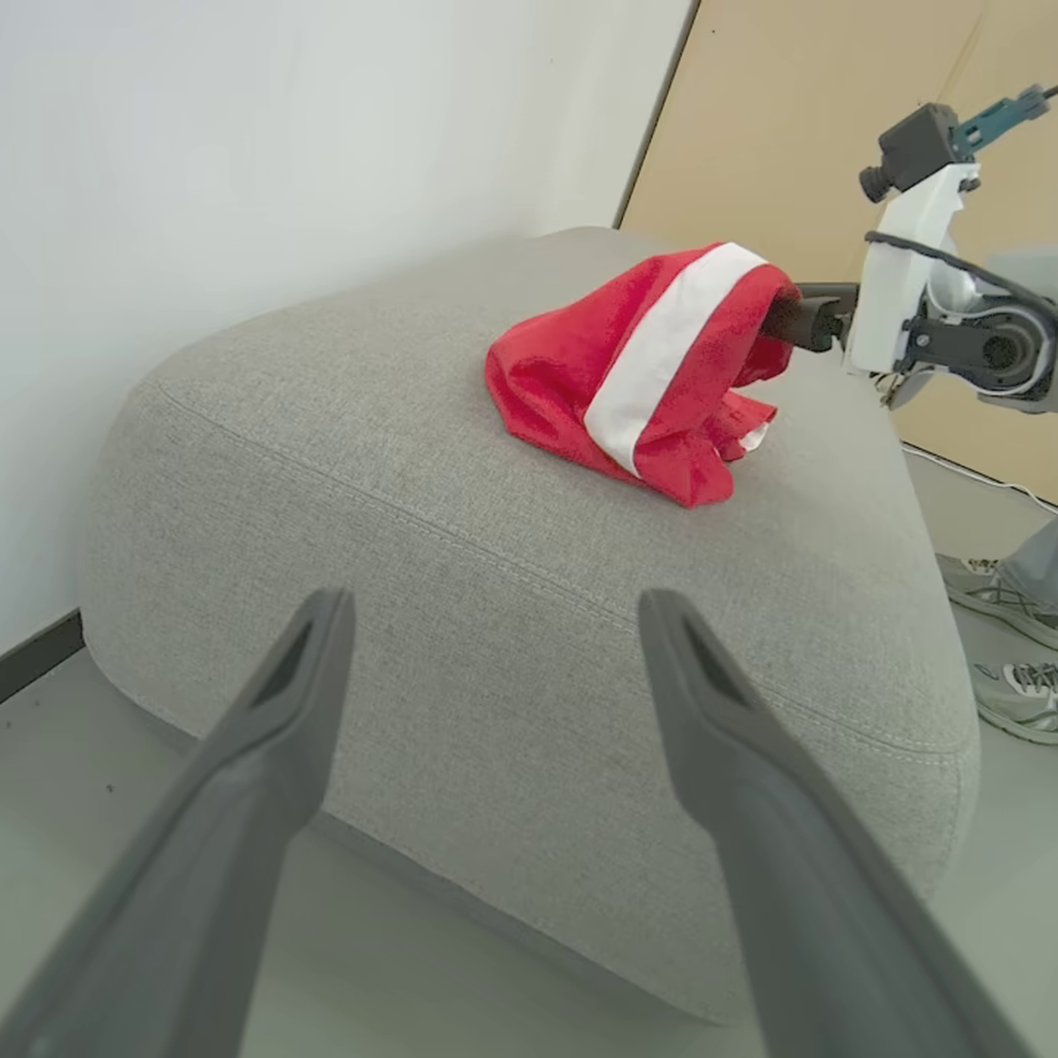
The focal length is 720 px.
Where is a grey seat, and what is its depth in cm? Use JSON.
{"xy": [513, 648], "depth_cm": 36.7}
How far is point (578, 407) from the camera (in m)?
0.413
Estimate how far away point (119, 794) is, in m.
0.531
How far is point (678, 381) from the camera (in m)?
0.390
